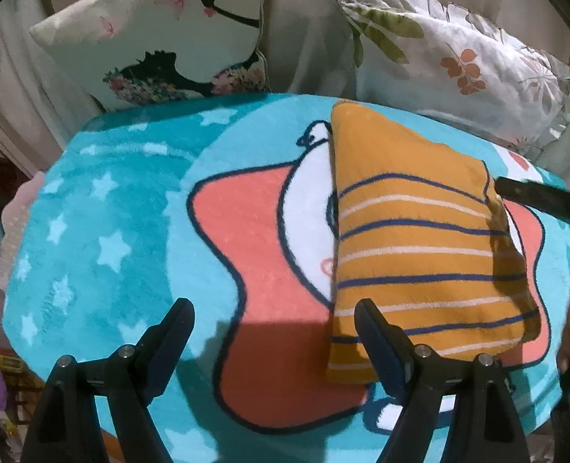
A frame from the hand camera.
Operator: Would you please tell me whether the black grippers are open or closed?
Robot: They look open.
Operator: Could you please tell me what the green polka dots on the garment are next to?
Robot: It has blue and white stripes, not green polka dots.
Operator: What's the camera's distance to the folded orange striped garment located at [415, 255], in metres?
Robot: ~0.155 m
Operator: Please tell me the depth of the teal cartoon blanket located at [101, 228] as seen from the camera. (in metres)
Robot: ~0.247 m
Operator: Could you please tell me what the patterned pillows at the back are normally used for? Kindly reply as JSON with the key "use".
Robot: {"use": "resting the head or supporting the body"}
Operator: please estimate depth for the spot at pixel [146, 104]
(in metres)
Robot: ~0.335 m
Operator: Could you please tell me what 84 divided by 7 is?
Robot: 84 divided by 7 is 12.
Operator: Measure how far the folded orange striped garment located at [415, 255] and the teal cartoon blanket located at [101, 228] are from each other. (in metres)
Robot: ~0.344 m
